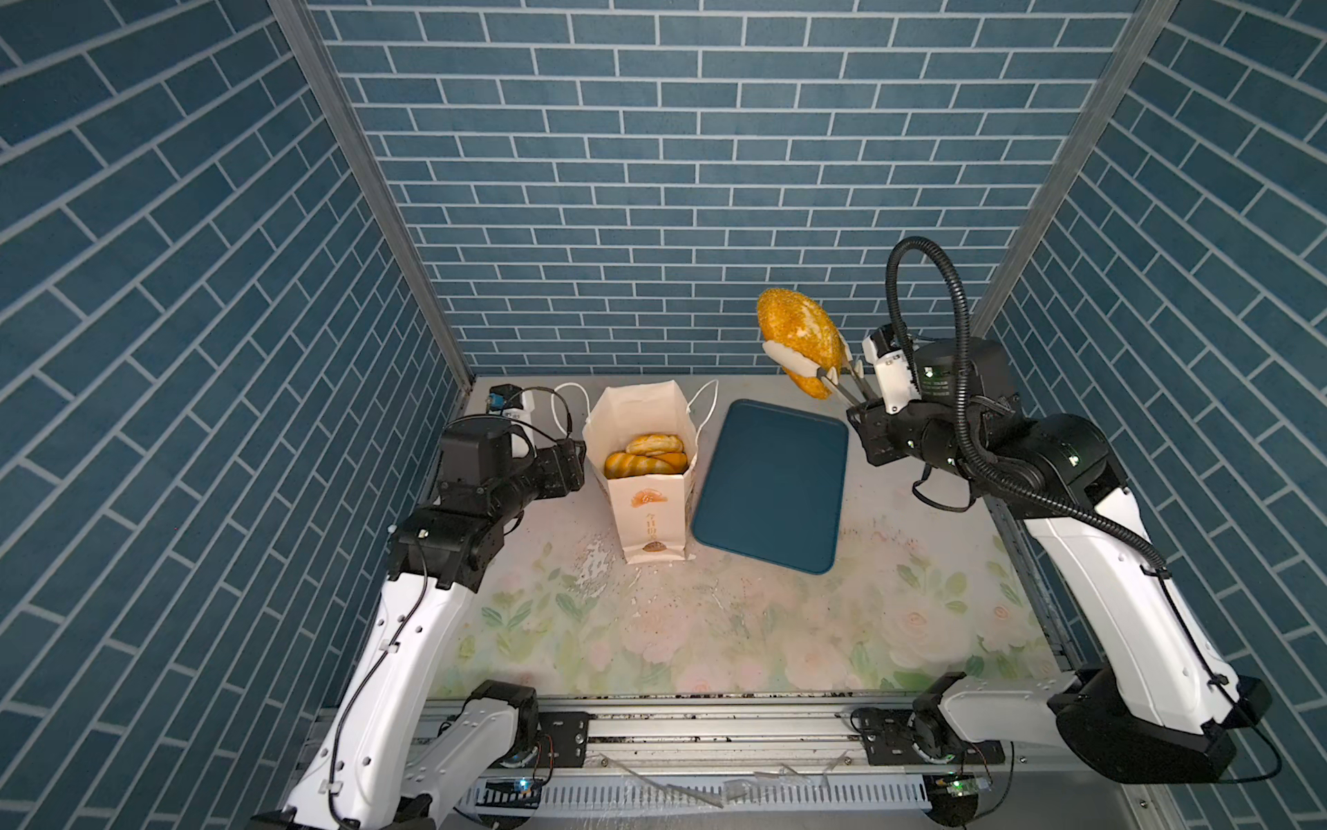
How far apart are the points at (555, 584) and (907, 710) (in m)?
0.609
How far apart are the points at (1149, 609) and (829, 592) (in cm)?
55.9
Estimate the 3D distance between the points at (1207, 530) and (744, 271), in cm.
82.0
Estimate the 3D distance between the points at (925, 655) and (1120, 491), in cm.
56.0
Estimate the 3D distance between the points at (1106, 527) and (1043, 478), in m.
0.049
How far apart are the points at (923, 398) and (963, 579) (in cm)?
61.9
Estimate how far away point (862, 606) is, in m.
0.890
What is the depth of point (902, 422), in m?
0.526
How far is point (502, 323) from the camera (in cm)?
117.2
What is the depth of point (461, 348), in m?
1.220
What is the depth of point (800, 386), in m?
0.736
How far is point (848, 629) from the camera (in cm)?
86.5
